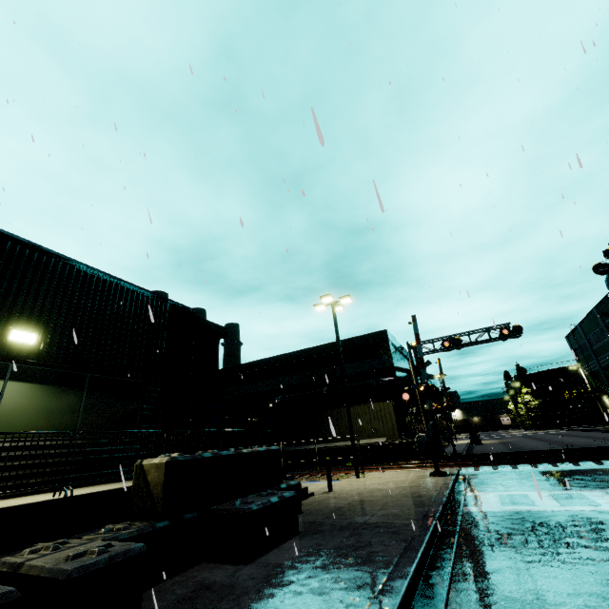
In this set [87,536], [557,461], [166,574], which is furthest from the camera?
[557,461]

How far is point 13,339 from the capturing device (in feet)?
20.2

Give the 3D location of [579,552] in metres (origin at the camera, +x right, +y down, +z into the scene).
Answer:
(4.66, 4.20, 5.16)

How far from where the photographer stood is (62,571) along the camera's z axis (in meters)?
3.31

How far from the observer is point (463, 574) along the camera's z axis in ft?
15.8

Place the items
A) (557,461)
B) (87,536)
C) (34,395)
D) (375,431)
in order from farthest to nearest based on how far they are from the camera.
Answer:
1. (375,431)
2. (557,461)
3. (34,395)
4. (87,536)

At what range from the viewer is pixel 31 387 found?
6.42 meters

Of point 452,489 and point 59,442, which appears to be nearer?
point 59,442

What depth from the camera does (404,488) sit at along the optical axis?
11.2 meters

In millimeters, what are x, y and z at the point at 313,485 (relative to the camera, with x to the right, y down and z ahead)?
(451, 9037, 15180)

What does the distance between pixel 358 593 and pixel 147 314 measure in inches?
329

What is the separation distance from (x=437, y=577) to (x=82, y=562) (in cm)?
484

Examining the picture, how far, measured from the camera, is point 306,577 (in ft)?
15.1

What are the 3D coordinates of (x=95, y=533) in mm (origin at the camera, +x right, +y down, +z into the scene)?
(-3339, 3658, 4867)

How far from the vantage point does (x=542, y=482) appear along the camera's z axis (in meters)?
11.2

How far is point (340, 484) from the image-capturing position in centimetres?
1382

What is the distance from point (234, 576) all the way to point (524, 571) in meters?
4.53

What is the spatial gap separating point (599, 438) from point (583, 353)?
27.1 meters

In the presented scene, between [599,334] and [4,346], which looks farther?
[599,334]

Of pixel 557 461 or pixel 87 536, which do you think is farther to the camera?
pixel 557 461

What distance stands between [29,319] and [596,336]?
60833 millimetres

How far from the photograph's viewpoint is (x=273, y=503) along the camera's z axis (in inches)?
252

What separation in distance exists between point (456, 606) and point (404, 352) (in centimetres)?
3260
